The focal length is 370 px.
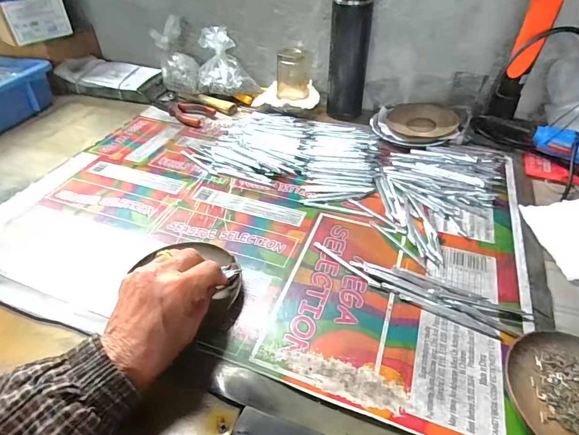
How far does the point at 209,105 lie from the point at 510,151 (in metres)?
0.518

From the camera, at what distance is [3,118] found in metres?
0.607

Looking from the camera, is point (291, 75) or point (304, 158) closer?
point (304, 158)

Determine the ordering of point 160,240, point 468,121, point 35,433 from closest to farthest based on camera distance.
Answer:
point 35,433, point 160,240, point 468,121

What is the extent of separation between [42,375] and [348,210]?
352 mm

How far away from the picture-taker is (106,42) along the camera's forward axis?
79.3 cm

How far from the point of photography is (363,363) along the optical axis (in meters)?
0.320

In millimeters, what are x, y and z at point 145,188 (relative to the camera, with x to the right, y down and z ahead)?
(-200, -40, 509)

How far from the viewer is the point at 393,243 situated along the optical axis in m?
0.430

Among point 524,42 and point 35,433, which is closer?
point 35,433

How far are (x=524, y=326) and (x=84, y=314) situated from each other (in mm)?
420

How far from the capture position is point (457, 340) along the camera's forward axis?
0.338 m

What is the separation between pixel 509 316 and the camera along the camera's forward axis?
355mm

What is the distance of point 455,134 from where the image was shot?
1.906ft

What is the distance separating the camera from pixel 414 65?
629 millimetres

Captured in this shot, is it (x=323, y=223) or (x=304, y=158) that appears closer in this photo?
(x=323, y=223)

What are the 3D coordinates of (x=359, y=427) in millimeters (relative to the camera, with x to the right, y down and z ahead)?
(53, 160, 280)

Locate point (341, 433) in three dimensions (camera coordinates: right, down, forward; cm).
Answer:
(3.9, 16.3, 27.8)

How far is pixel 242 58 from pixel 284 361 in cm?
59.3

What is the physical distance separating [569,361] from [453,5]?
500 millimetres

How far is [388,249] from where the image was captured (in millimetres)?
424

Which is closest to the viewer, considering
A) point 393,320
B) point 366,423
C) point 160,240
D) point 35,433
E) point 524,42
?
point 35,433

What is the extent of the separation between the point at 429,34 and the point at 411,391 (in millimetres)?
537
